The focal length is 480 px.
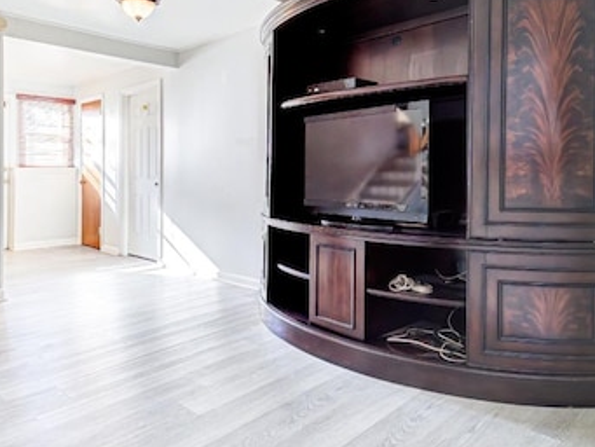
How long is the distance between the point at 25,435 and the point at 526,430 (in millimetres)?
2063

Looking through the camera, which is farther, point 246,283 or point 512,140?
point 246,283

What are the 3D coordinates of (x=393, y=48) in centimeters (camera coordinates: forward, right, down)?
(322, 64, -119)

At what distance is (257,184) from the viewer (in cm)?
462

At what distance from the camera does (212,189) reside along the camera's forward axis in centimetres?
506

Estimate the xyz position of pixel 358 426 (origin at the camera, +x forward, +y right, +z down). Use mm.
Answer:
(2110, 249, 859)

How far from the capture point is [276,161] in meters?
3.40

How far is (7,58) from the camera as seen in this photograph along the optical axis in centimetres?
552

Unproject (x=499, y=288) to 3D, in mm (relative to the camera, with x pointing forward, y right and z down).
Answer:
(2370, 950, 303)

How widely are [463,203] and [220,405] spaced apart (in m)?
1.72

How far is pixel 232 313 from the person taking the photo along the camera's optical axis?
3.79m

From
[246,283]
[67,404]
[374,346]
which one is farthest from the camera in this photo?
[246,283]

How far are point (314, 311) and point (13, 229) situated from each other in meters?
5.70

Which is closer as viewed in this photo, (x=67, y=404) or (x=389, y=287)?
(x=67, y=404)

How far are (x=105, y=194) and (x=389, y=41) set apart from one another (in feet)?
16.0

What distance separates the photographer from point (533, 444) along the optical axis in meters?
2.01

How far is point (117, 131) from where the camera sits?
6.35 metres

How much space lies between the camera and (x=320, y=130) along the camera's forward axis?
314 cm

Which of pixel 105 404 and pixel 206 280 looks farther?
pixel 206 280

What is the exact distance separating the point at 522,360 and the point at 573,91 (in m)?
1.27

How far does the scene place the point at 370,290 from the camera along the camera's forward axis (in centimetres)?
270

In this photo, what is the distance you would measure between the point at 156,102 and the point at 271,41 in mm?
2886

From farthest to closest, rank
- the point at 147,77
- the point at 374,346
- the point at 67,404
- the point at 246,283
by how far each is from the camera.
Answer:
the point at 147,77, the point at 246,283, the point at 374,346, the point at 67,404
